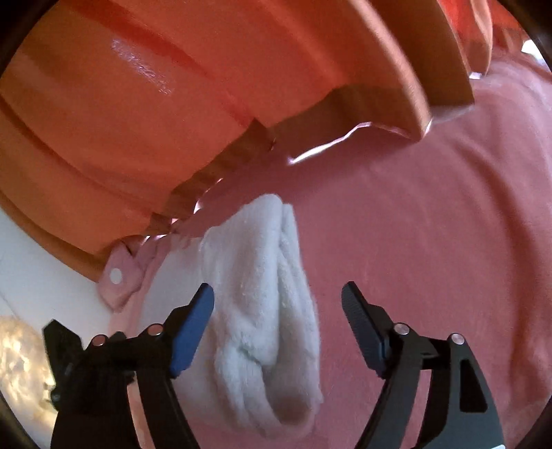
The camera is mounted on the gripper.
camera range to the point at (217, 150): 35.1 centimeters
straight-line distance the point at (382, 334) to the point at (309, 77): 28.3 centimeters
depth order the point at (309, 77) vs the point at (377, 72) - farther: The point at (309, 77)
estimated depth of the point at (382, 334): 6.9 centimeters
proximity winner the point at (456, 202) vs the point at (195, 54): The point at (456, 202)
